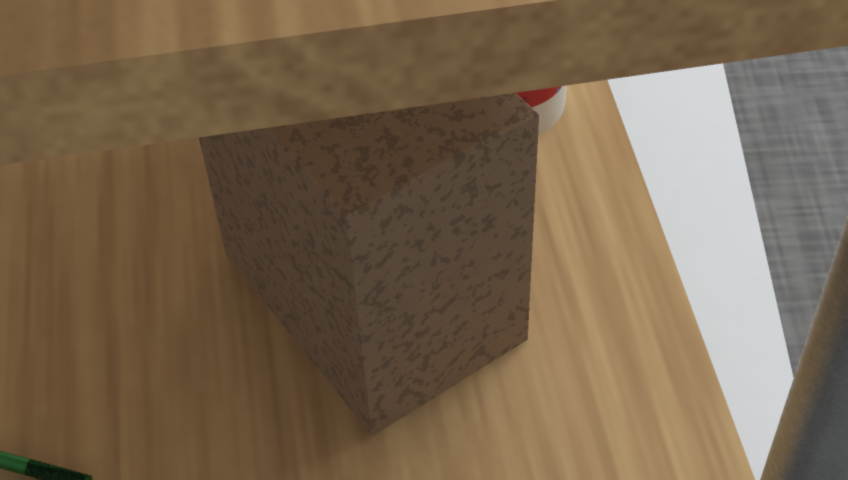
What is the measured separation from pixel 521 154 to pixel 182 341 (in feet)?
0.44

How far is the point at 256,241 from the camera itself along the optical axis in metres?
0.39

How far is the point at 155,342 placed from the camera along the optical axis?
1.342ft

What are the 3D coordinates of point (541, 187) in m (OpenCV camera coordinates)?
(0.039, -0.017, 0.444)

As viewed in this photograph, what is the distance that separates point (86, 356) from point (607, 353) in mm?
158

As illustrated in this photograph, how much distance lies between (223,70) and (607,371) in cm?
22.6

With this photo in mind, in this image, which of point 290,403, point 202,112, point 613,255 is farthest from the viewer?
point 613,255

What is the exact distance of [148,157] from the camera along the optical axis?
459 mm

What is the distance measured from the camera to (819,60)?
506 millimetres

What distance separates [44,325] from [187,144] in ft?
0.28

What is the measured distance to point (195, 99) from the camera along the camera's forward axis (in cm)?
20.1

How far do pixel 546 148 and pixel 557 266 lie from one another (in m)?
0.05

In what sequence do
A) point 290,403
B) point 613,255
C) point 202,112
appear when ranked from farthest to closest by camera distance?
1. point 613,255
2. point 290,403
3. point 202,112

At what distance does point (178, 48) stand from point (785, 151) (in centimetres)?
32.7

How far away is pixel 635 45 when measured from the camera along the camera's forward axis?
0.21m

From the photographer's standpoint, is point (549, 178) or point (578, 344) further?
point (549, 178)

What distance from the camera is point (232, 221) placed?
1.317ft

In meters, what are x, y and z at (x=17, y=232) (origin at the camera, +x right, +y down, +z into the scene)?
(-0.133, -0.002, 0.439)

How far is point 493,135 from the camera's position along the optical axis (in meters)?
0.33

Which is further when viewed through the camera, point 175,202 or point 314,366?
point 175,202

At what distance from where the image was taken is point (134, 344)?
1.341 ft

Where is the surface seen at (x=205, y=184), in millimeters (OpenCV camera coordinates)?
(-74, -19, 450)

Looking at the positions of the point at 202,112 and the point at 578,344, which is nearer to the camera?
the point at 202,112
